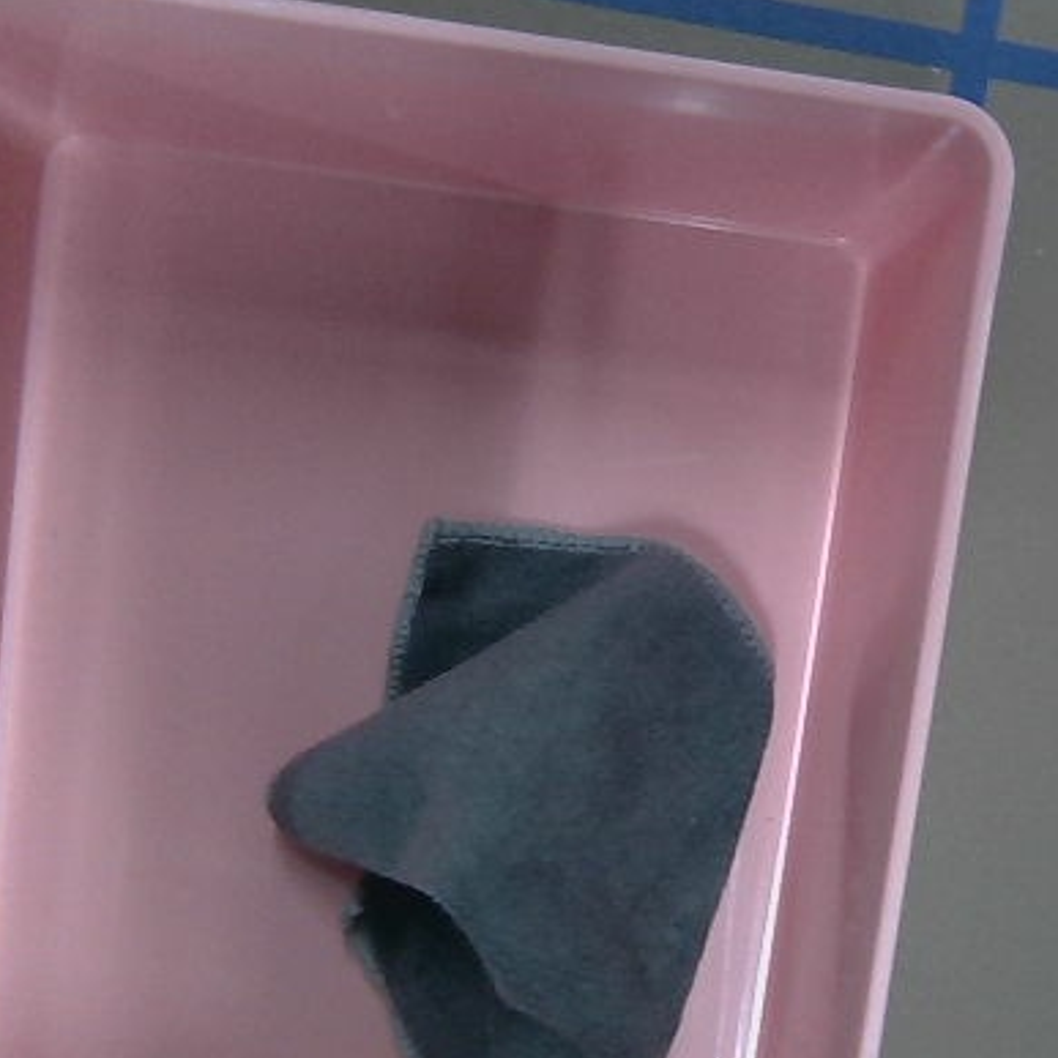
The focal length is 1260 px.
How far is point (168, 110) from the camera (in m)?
0.308
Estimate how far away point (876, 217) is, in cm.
32.1
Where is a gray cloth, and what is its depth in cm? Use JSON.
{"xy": [539, 802], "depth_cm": 30.7}
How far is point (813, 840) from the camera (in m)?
0.346
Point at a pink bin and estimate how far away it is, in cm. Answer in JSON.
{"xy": [231, 285], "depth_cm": 34.1}
